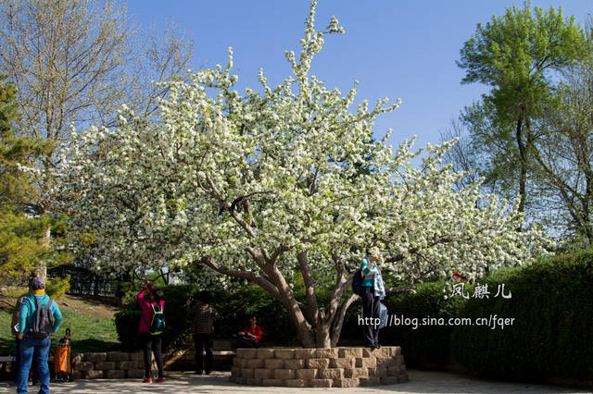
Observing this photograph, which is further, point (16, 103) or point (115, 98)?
point (115, 98)

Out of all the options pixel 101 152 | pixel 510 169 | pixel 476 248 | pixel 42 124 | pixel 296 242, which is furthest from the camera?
pixel 510 169

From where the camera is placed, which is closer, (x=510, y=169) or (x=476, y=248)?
(x=476, y=248)

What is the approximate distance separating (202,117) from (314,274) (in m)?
6.68

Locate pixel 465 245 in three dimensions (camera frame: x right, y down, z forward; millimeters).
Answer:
(3458, 995, 10656)

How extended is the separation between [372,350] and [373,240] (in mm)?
2208

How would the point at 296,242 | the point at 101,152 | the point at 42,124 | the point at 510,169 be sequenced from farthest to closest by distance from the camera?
the point at 510,169
the point at 42,124
the point at 101,152
the point at 296,242

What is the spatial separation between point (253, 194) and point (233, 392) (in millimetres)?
3440

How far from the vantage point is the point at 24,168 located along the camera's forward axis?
9.66m

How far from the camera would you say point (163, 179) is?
981 centimetres

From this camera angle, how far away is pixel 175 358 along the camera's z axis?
40.8ft

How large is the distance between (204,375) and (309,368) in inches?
128

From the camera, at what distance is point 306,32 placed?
1209cm

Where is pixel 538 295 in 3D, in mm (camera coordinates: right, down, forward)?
(4185, 1704, 9000)

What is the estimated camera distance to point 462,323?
10.6 m

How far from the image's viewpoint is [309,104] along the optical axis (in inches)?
485

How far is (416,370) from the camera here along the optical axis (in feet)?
40.5

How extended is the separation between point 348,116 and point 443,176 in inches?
102

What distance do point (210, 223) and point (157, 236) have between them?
108 cm

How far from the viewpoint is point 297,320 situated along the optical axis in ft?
35.7

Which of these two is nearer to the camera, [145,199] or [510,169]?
[145,199]

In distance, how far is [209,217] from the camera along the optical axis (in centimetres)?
1043

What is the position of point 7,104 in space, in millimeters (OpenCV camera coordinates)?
(-7884, -2518, 14234)
